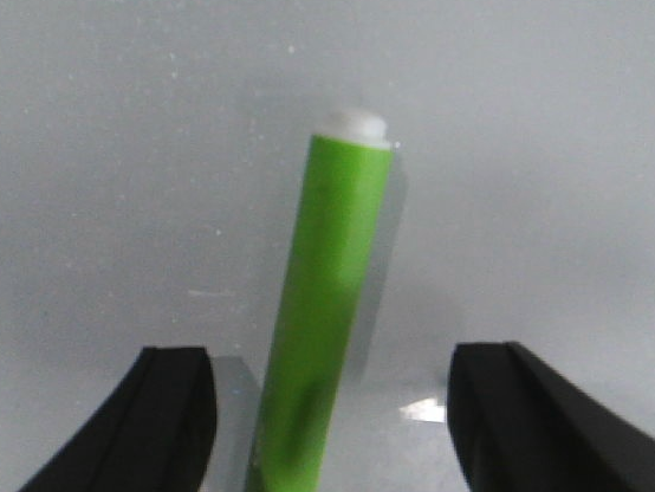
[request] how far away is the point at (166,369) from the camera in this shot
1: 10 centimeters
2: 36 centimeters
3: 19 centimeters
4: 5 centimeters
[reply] 1
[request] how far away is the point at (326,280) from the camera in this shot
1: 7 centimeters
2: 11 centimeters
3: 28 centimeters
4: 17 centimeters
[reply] 2
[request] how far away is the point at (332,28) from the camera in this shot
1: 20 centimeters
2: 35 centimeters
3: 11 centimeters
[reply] 3
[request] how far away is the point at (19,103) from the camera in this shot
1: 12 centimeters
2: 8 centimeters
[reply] 1
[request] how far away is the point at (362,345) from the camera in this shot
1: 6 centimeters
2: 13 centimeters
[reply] 2
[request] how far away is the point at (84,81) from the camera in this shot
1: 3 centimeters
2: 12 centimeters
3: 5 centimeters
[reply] 2
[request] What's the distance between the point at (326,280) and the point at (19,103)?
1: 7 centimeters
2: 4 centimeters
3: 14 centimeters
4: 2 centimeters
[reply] 1
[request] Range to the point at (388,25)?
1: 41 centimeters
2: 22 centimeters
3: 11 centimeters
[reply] 3
